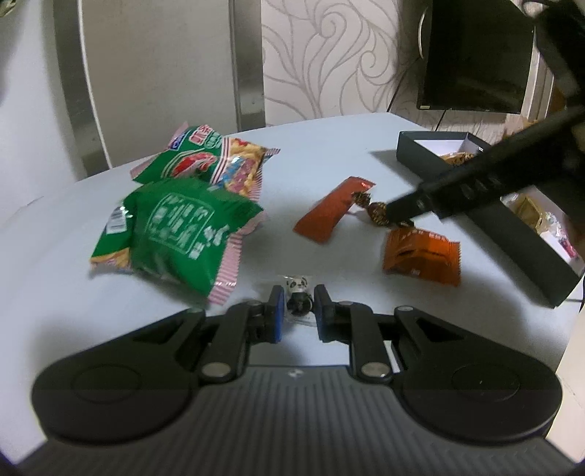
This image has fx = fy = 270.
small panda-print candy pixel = x=298, y=293
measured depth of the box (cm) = 23
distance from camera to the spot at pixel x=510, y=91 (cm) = 79
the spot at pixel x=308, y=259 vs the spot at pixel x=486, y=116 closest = spot at pixel x=308, y=259
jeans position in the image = not in view
